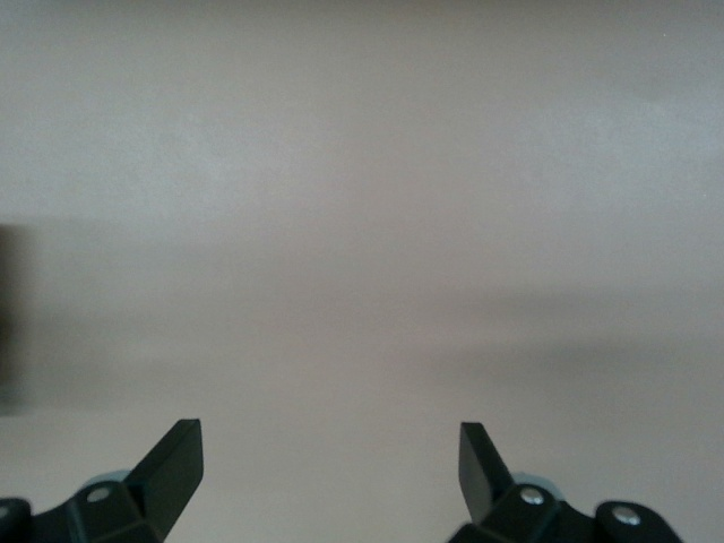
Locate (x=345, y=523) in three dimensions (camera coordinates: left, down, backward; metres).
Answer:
(0.026, 0.337, -0.586)

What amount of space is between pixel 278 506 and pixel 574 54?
0.678 metres

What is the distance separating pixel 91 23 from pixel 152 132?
0.142 meters

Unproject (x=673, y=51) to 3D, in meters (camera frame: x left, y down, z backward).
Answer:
(-0.359, -0.258, -0.504)

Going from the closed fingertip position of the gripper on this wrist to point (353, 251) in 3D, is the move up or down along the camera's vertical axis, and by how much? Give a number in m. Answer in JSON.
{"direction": "up", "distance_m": 0.086}

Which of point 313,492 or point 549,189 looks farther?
point 313,492

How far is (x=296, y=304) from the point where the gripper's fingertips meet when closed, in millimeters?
394

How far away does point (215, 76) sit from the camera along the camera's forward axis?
51.7 cm

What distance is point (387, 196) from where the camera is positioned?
1.743ft

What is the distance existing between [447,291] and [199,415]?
0.360m

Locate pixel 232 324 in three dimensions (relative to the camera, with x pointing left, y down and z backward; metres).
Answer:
(0.168, 0.065, -0.555)

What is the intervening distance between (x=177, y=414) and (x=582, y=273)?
0.549 meters

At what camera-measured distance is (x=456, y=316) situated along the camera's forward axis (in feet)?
1.799

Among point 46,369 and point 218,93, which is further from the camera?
point 46,369

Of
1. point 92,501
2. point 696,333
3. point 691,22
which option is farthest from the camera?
point 696,333

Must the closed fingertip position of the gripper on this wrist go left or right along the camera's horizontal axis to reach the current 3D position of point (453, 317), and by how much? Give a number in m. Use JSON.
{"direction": "right", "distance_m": 0.121}

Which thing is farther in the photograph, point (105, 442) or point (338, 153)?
point (105, 442)

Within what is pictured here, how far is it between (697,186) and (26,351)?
86.8cm

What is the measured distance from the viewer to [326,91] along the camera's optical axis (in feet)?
1.696

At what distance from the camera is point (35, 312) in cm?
55.9

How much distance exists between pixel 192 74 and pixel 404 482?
0.579 m

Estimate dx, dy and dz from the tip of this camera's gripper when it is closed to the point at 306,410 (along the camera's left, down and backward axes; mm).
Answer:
(66, 118, -404)

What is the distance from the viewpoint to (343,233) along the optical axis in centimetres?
53.8

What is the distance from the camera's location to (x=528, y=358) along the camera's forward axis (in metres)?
0.553

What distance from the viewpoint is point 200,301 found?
0.552m

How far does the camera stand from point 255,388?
1.854 ft

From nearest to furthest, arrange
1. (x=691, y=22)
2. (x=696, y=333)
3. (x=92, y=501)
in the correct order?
(x=92, y=501), (x=691, y=22), (x=696, y=333)
